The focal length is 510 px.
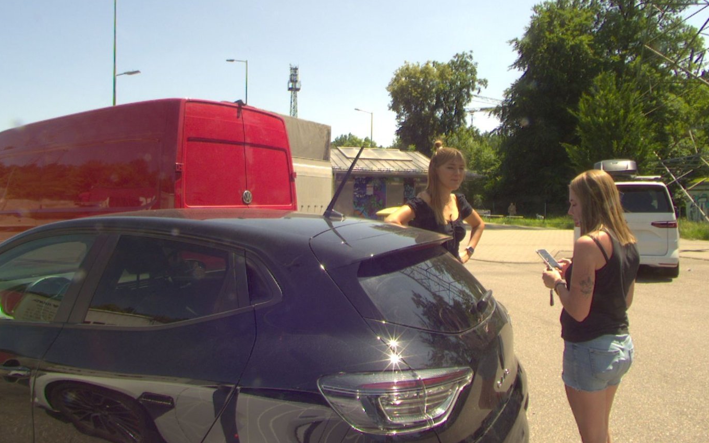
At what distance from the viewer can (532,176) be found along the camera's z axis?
181 ft

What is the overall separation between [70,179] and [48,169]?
0.59 metres

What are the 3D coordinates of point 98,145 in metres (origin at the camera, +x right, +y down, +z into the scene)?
(-2.87, -0.82, 5.57)

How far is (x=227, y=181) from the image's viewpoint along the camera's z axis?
5.26 meters

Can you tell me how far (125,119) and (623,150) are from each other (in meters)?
32.4

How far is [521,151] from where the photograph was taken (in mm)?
52648

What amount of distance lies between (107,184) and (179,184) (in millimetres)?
1100

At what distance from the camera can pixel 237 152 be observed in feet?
17.8

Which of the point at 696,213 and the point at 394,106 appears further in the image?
the point at 394,106

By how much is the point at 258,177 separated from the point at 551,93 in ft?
174

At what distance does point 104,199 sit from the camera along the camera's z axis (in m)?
5.40

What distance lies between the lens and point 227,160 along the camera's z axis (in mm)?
5275

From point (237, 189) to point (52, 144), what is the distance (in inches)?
105

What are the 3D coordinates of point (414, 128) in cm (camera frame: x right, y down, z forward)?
(761, -1157, 6600)

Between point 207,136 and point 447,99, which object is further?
point 447,99

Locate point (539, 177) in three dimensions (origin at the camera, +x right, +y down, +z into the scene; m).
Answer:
(18.65, -4.28, 52.39)

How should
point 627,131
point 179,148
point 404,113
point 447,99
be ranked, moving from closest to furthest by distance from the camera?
point 179,148
point 627,131
point 447,99
point 404,113

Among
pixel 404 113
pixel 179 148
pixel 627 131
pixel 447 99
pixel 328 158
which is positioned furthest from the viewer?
pixel 404 113

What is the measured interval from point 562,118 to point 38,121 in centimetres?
5304

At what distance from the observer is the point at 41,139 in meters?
6.33

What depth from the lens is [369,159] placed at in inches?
1198

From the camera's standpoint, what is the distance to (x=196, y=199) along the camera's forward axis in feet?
16.3

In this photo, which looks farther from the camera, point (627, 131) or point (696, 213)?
point (696, 213)
